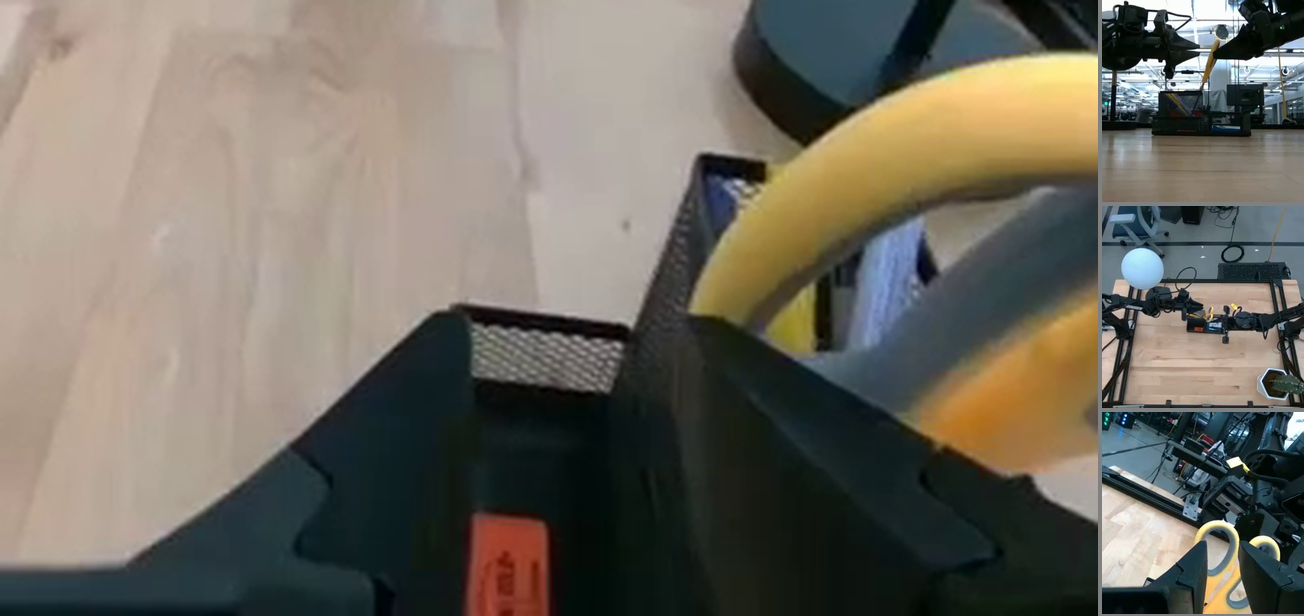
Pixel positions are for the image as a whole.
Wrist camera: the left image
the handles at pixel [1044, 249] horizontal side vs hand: right
